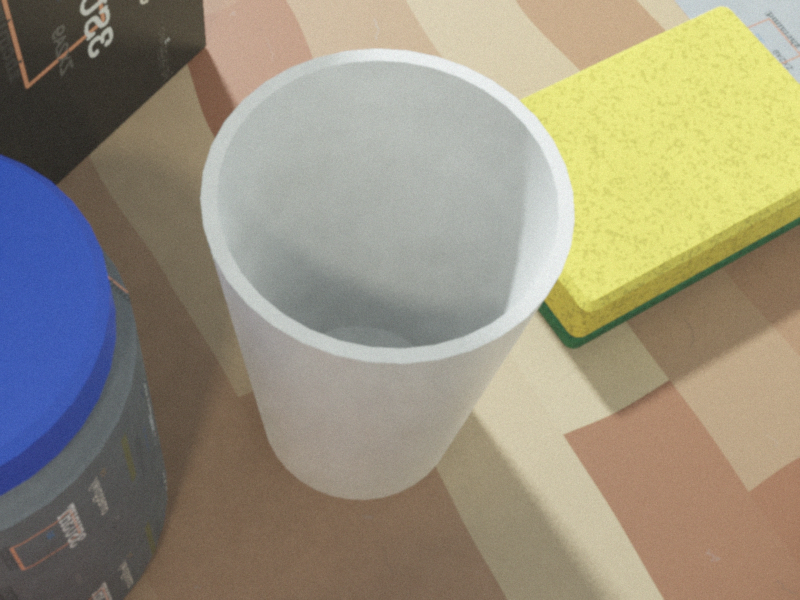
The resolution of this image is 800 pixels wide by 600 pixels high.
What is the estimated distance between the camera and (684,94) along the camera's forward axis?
0.36 metres

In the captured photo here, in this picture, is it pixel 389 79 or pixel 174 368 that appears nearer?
pixel 389 79

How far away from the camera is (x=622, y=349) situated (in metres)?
0.35

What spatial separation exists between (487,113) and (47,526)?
0.393ft

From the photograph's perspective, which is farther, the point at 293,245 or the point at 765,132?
the point at 765,132

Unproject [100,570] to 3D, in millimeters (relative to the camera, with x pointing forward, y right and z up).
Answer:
(274, -64, -58)

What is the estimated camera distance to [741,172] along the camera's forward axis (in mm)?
353

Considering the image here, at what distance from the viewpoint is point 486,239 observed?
0.29m

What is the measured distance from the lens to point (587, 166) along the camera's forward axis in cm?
34.9

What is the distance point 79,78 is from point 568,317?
0.475ft

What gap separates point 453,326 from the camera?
32.0 centimetres

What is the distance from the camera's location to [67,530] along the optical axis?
0.24 metres

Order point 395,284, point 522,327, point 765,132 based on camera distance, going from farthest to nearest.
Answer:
point 765,132
point 395,284
point 522,327

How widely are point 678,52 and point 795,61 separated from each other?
1.22 metres

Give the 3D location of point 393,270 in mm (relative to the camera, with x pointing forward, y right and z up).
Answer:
(321, -2, 7)

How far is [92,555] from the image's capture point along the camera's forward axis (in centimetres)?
26.3

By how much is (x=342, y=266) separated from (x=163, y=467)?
0.216ft
